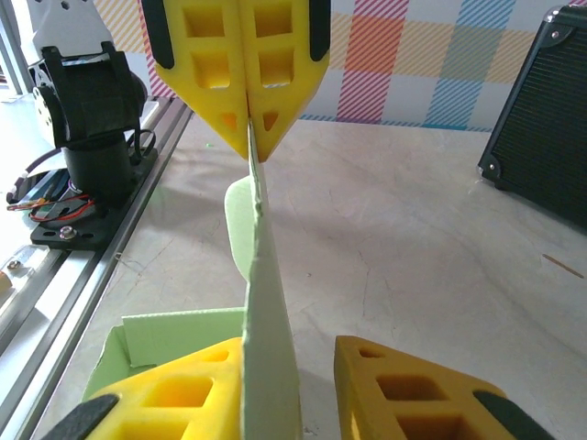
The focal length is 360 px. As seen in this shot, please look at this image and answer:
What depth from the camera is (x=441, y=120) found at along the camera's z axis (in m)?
0.70

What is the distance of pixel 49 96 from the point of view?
305 millimetres

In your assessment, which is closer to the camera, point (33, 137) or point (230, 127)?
point (230, 127)

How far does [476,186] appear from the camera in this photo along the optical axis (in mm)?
490

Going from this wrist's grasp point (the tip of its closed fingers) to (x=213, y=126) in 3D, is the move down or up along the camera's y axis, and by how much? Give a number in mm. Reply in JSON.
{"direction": "up", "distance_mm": 64}

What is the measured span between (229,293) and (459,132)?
1.765 ft

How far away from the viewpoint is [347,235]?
38.5 centimetres

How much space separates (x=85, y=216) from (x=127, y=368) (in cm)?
18.7

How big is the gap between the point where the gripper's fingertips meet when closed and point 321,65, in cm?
8.3

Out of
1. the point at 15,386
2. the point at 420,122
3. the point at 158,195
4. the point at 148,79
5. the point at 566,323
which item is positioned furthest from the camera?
the point at 420,122

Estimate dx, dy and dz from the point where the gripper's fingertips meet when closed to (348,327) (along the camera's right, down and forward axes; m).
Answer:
(0.046, 0.051, 0.197)

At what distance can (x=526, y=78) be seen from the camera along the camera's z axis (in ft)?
1.34

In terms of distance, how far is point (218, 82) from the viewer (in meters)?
0.11

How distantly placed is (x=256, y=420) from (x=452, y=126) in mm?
760

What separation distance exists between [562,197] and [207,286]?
41.4 cm

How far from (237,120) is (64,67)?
27.1 centimetres

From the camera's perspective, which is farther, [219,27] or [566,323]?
[566,323]

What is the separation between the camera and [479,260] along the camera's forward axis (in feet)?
1.20

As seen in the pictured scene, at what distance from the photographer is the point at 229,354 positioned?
80 millimetres

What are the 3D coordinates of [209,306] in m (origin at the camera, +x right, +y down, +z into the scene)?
(-0.065, 0.070, 0.295)

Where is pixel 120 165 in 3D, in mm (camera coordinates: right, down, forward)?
(-177, -59, 378)

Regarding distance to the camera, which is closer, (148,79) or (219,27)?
(219,27)

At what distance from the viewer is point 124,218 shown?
377 mm

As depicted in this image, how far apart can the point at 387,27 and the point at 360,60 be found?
6.4 centimetres

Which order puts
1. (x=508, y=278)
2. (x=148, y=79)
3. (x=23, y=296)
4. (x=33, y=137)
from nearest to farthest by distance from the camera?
(x=23, y=296), (x=508, y=278), (x=33, y=137), (x=148, y=79)

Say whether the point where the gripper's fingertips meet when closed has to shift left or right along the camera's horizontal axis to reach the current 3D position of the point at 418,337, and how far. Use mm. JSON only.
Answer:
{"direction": "right", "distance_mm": 102}

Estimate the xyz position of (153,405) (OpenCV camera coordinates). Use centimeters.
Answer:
(-2.4, 3.3, 6.4)
